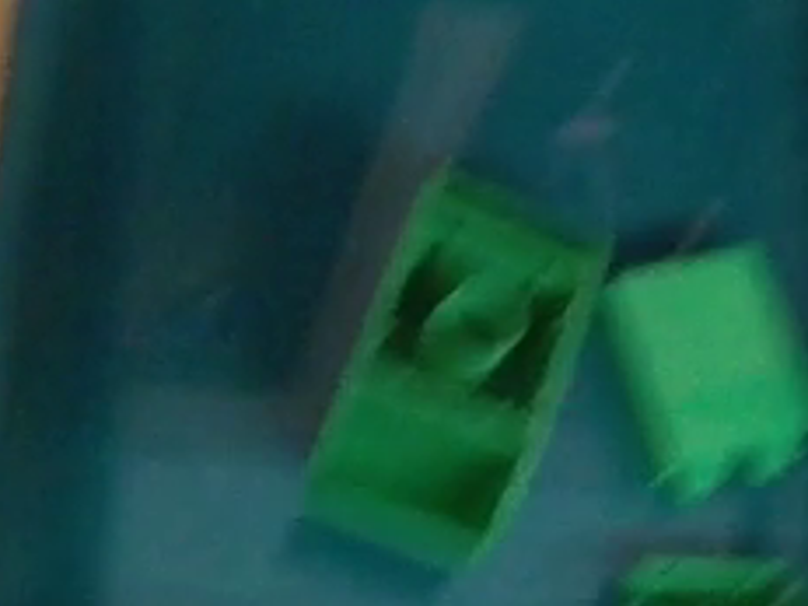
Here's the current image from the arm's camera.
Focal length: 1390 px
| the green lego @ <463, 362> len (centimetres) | 6 |
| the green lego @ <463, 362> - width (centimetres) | 3 |
